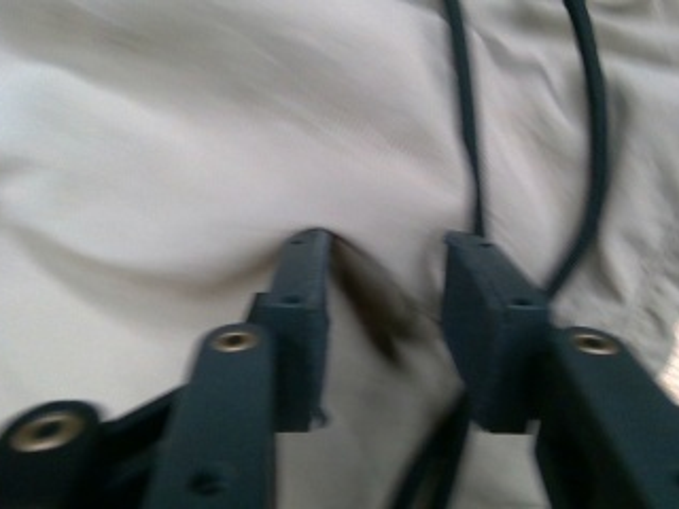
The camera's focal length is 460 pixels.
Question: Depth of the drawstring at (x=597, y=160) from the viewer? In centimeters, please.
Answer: roughly 14cm

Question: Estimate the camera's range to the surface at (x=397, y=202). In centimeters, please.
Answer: roughly 13cm

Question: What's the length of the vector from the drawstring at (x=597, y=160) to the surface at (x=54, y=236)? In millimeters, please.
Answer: roughly 153mm

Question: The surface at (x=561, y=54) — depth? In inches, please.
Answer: roughly 6in

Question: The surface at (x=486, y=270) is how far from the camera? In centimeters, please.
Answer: roughly 9cm

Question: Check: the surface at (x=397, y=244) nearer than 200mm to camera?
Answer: yes

